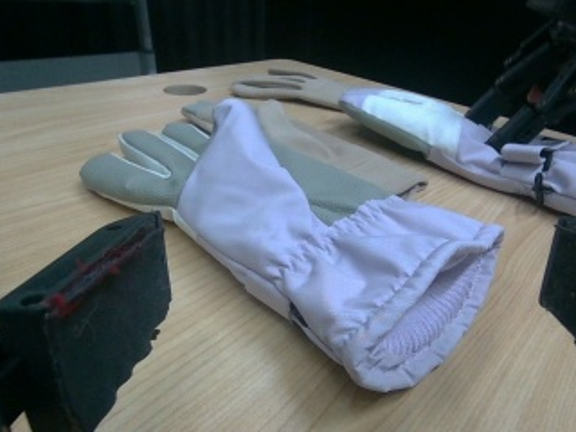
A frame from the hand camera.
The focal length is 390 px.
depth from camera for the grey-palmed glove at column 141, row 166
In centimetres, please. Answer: The z-distance from the camera to the grey-palmed glove at column 141, row 166 is 25.1 cm.
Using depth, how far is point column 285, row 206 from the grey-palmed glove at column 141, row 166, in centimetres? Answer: A string stretched from point column 285, row 206 to the grey-palmed glove at column 141, row 166 would measure 11.3 cm.
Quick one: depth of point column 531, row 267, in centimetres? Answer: The camera depth at point column 531, row 267 is 21.0 cm.
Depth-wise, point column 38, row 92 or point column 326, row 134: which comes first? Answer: In the depth comparison of point column 38, row 92 and point column 326, row 134, the closer one is point column 326, row 134.
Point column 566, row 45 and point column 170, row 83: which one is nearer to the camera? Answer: For point column 566, row 45 versus point column 170, row 83, closer to the camera is point column 566, row 45.
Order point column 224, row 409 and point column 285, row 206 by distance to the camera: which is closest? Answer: Checking point column 224, row 409 against point column 285, row 206, the one with less depth is point column 224, row 409.
